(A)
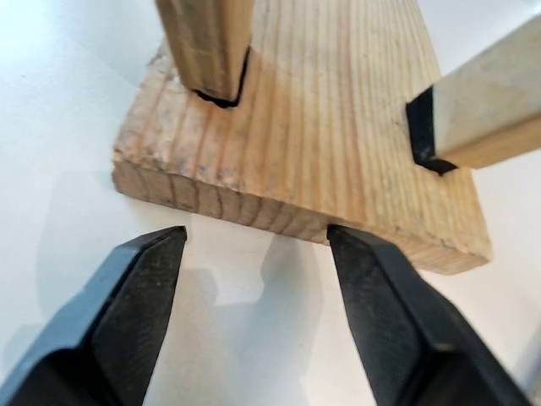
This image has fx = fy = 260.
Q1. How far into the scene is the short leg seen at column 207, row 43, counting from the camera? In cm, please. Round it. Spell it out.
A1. Eight centimetres.

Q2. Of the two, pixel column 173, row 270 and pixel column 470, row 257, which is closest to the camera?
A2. Pixel column 173, row 270.

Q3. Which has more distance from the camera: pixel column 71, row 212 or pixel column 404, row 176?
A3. Pixel column 404, row 176.

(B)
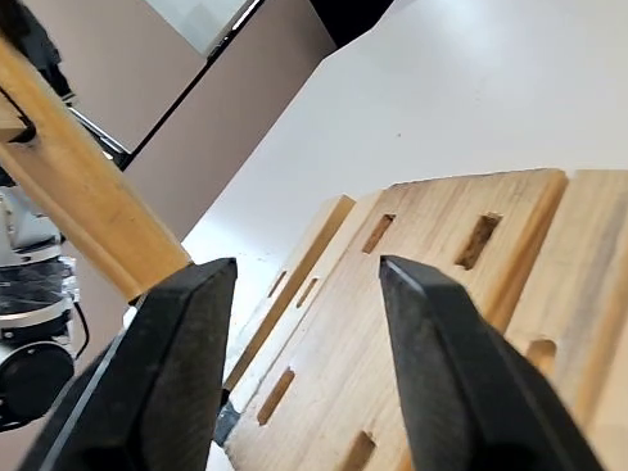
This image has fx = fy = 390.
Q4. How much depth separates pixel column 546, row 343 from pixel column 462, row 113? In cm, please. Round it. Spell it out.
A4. Nineteen centimetres.

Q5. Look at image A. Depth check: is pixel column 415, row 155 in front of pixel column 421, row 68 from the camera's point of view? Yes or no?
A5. Yes.

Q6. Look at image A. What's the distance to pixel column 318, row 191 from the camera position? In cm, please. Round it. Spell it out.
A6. Ten centimetres.

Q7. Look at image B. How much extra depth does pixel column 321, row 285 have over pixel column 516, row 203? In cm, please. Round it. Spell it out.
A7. Nine centimetres.

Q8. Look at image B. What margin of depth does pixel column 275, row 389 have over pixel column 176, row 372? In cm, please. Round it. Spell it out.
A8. Nineteen centimetres.

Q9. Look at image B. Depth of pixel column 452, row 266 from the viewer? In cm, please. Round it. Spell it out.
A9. Twenty-one centimetres.

